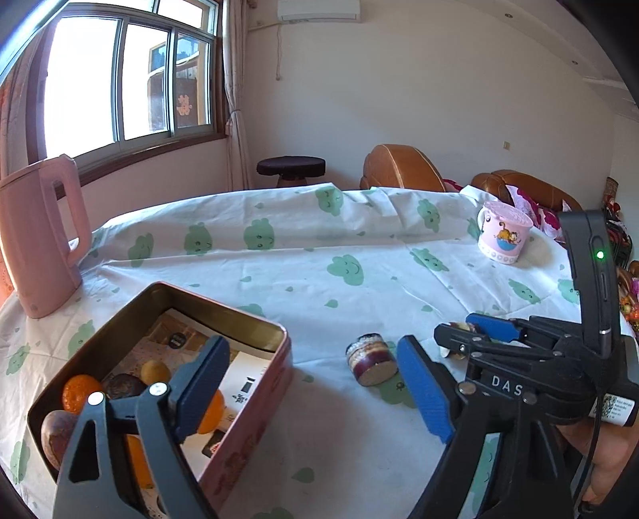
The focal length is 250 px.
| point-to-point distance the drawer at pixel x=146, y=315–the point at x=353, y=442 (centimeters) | not visible |
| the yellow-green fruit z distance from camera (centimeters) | 14.7 |
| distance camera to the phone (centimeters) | phone not found |
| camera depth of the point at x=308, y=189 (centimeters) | 38.2 |
